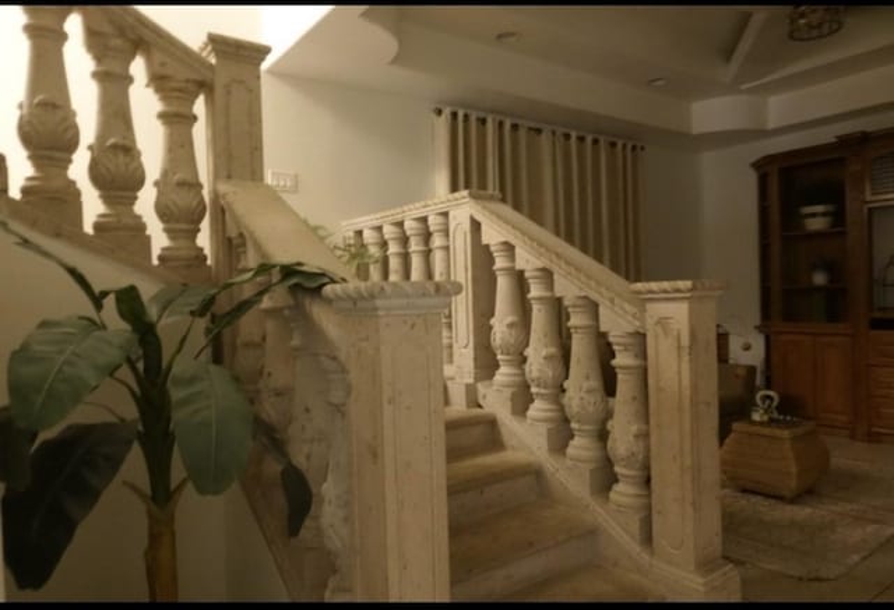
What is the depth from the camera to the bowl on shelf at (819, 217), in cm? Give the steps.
Edges: (799, 210), (835, 210)
Actual size across the line of sight: about 28.5 cm
Size in the image = 835 - 799 = 36 px
Focal length: about 590 px
Distance = focal length * actual size / size in the image = 590 * 28.5 / 36 = 467.1 cm
